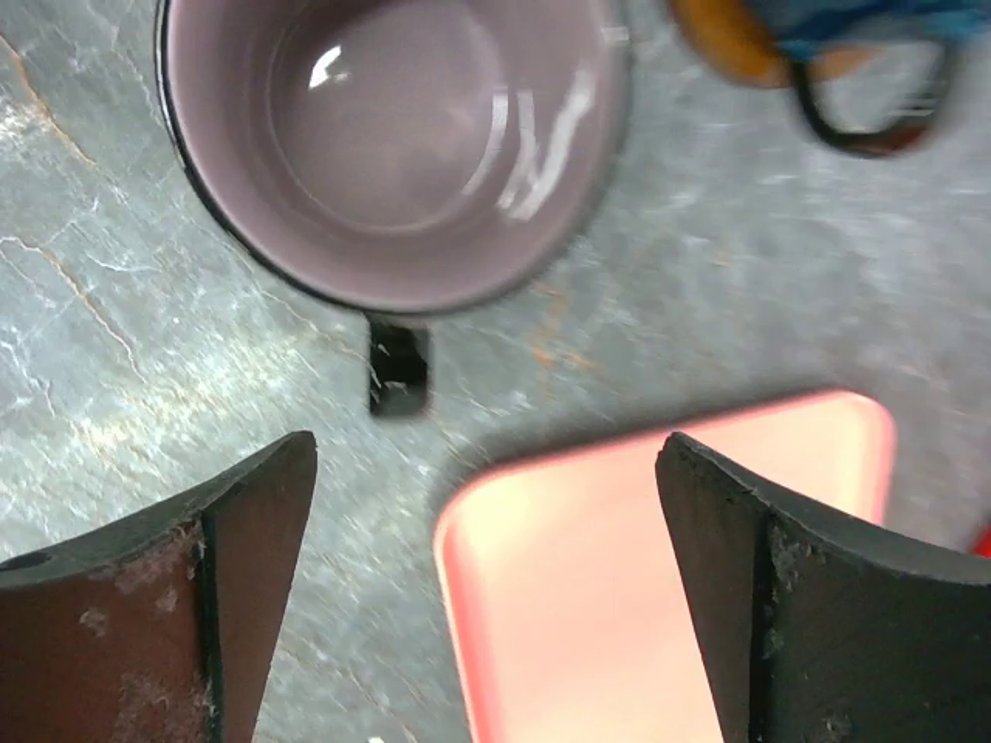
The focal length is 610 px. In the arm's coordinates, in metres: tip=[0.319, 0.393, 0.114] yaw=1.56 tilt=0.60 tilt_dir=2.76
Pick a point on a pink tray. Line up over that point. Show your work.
Pink tray: pixel (576, 649)
Where the gripper would land: (426, 346)
Offset right in the picture ≈ 0.070 m
Offset up in the picture ≈ -0.167 m
Picture right, in the arm's axes = (cos(yaw), sin(yaw)) = (cos(1.56), sin(1.56)) = (0.011, 1.000)
Picture up, in the arm's axes = (-sin(yaw), cos(yaw)) = (-1.000, 0.011)
Move = offset right × picture right + offset up × picture up = 0.070 × (0.011, 1.000) + (-0.167) × (-1.000, 0.011) = (0.168, 0.068) m
Goal = tip + move = (0.319, 0.393) + (0.168, 0.068) = (0.487, 0.461) m
Distance to move = √(0.168² + 0.068²) = 0.181 m
Lined up already (within 0.02 m)? 0.181 ≥ 0.02, so no
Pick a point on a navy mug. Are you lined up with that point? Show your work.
Navy mug: pixel (807, 27)
Where the gripper would land: (426, 346)
Offset right in the picture ≈ 0.115 m
Offset up in the picture ≈ 0.105 m
Picture right, in the arm's axes = (cos(yaw), sin(yaw)) = (cos(1.56), sin(1.56)) = (0.011, 1.000)
Picture up, in the arm's axes = (-sin(yaw), cos(yaw)) = (-1.000, 0.011)
Move = offset right × picture right + offset up × picture up = 0.115 × (0.011, 1.000) + 0.105 × (-1.000, 0.011) = (-0.104, 0.116) m
Goal = tip + move = (0.319, 0.393) + (-0.104, 0.116) = (0.215, 0.509) m
Distance to move = √((-0.104)² + 0.116²) = 0.156 m
Lined up (within 0.02 m)? 0.156 ≥ 0.02, so no
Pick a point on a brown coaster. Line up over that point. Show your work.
Brown coaster: pixel (720, 30)
Where the gripper would land: (426, 346)
Offset right in the picture ≈ 0.103 m
Offset up in the picture ≈ 0.109 m
Picture right, in the arm's axes = (cos(yaw), sin(yaw)) = (cos(1.56), sin(1.56)) = (0.011, 1.000)
Picture up, in the arm's axes = (-sin(yaw), cos(yaw)) = (-1.000, 0.011)
Move = offset right × picture right + offset up × picture up = 0.103 × (0.011, 1.000) + 0.109 × (-1.000, 0.011) = (-0.108, 0.104) m
Goal = tip + move = (0.319, 0.393) + (-0.108, 0.104) = (0.211, 0.497) m
Distance to move = √((-0.108)² + 0.104²) = 0.150 m
Lined up already (within 0.02 m)? 0.150 ≥ 0.02, so no
